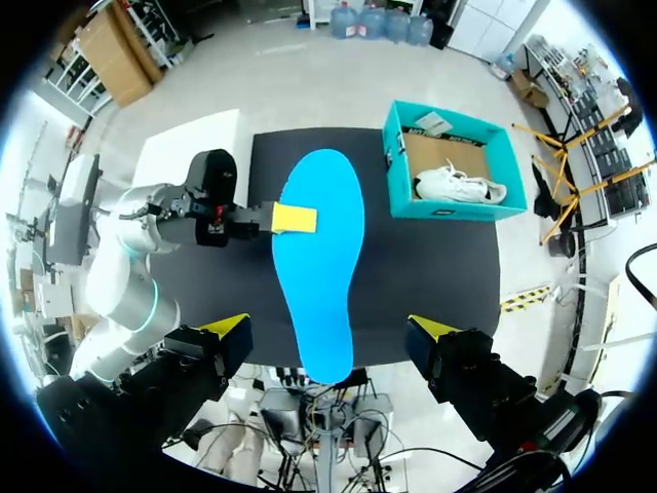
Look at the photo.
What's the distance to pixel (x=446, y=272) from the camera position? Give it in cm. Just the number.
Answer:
56.2
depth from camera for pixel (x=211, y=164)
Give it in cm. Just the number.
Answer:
20.3
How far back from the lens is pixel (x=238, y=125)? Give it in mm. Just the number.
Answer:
477
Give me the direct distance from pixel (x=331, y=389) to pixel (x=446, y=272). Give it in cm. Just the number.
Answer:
101.9
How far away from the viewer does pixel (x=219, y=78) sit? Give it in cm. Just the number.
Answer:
157.8
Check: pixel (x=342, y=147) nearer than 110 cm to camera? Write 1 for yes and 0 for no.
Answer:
1
